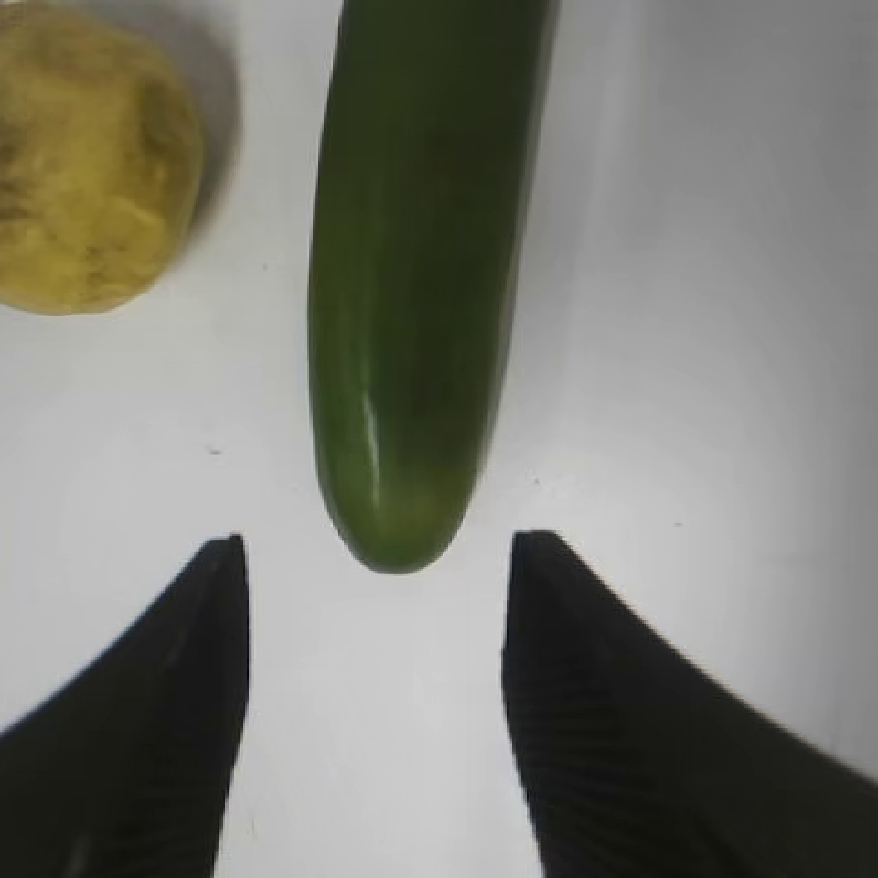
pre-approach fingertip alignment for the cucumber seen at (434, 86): 0.6 in right / 2.2 in up.
